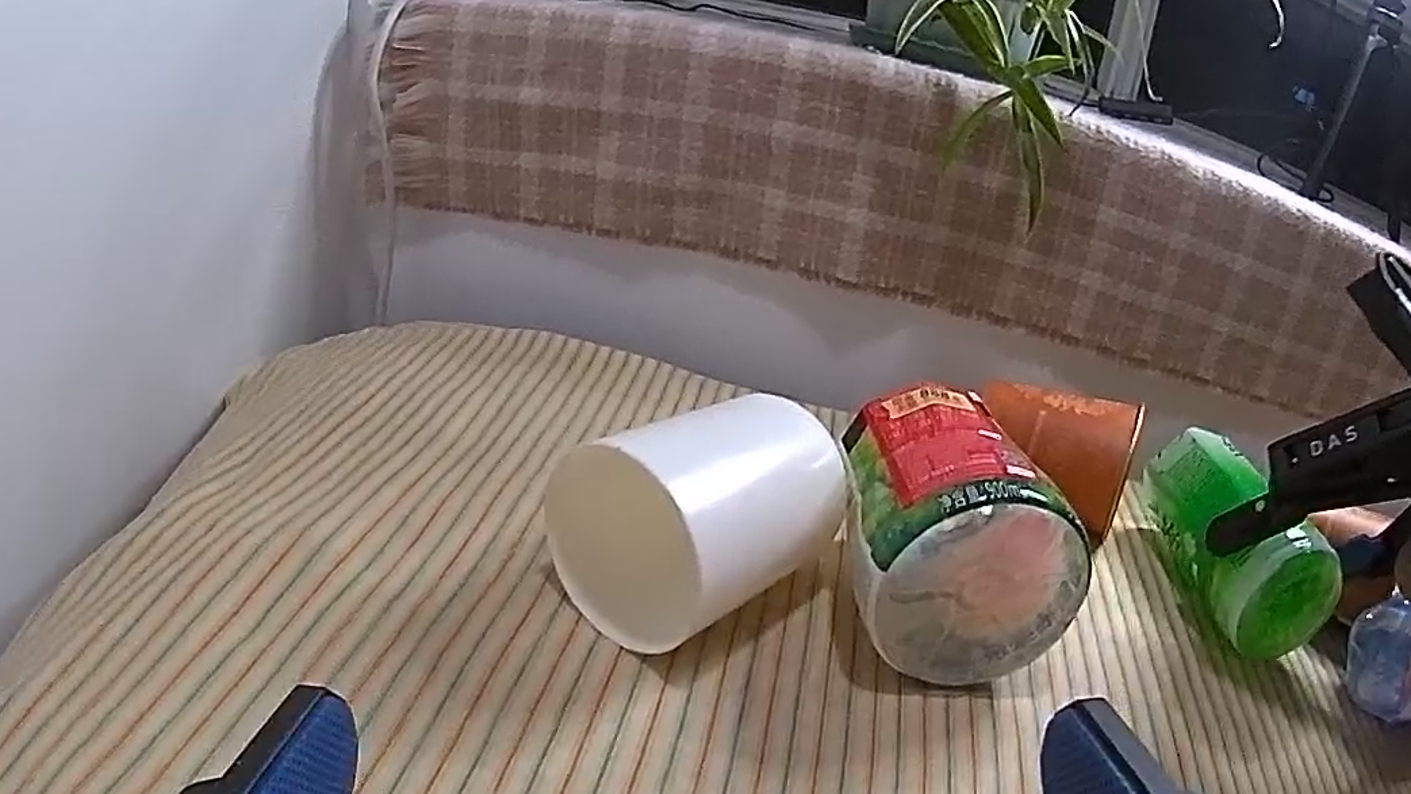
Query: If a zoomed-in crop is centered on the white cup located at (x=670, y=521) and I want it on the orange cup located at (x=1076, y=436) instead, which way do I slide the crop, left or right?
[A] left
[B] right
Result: [B] right
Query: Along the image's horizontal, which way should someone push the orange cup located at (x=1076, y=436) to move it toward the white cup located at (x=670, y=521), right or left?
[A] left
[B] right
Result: [A] left
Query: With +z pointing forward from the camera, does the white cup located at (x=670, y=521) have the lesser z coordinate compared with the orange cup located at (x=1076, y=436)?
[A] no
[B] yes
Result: [B] yes
